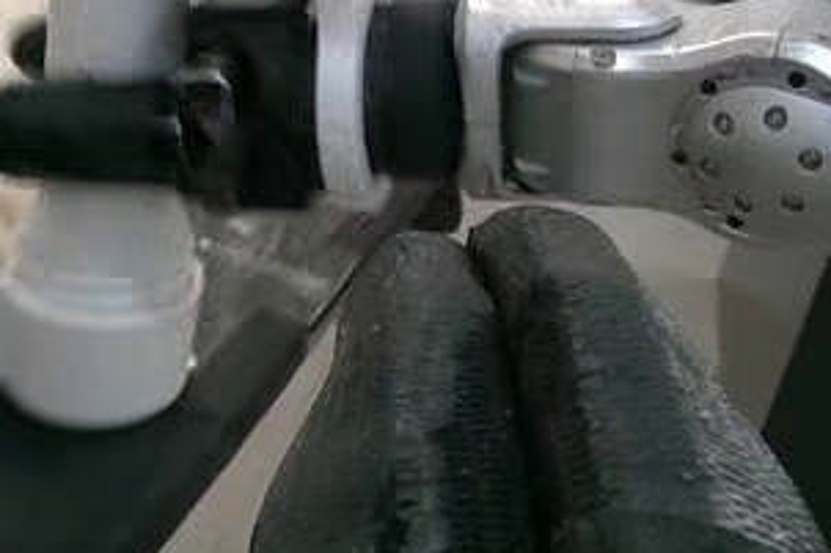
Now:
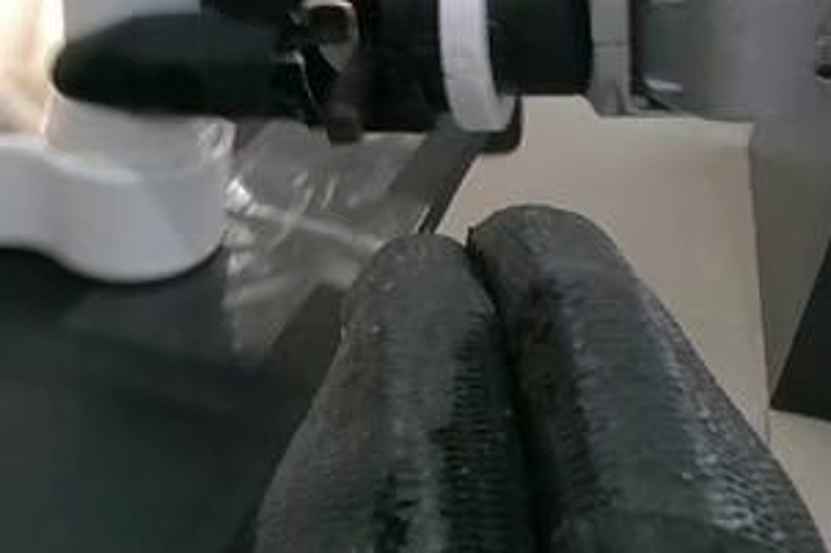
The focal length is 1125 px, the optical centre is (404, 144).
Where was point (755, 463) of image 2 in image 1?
on the gripper
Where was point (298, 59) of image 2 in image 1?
moved
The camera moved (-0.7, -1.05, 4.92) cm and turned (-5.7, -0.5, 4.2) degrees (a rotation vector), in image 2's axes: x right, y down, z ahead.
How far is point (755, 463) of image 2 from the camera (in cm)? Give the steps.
Same point in image 1: it moves with the camera, so can't triangulate
Depth ≈ 6.5 cm
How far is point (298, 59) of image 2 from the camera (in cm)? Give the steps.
Same point in image 1: it moved, so can't triangulate
Depth ≈ 28.0 cm
